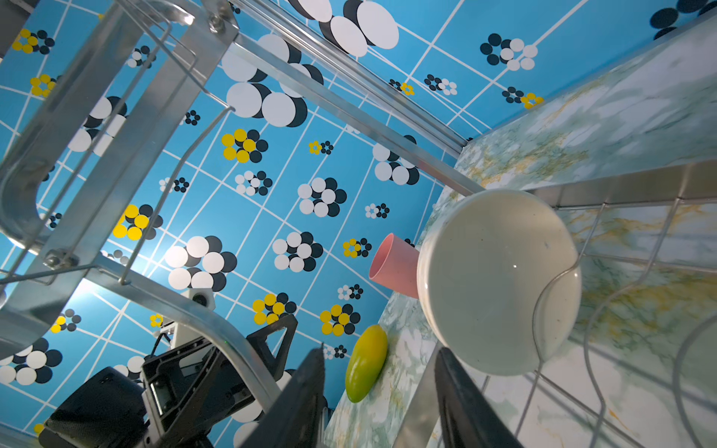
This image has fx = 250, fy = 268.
**how about the green-yellow fruit at (366, 363), is it farther than 890 mm from the camera
(yes/no)**
no

**What distance separates point (354, 310) from the green-yellow fruit at (366, 363) (millimeters)?**
227 mm

**How far away from the viewer does point (347, 314) sit (millimeters)?**
658 mm

**I want to know how far point (354, 310) is from the camera. Give it in millimeters.**
661 mm

**How far is point (287, 298) from me, looking through this camera (millimeters)?**
635 mm

**Would point (196, 201) be more than 270 mm from the camera in this shot? (yes/no)**
yes

**How far does the camera sit from point (92, 198) (millimeters)?**
166 mm

**Estimate depth: point (388, 289). Give it in millimeters.**
671 mm

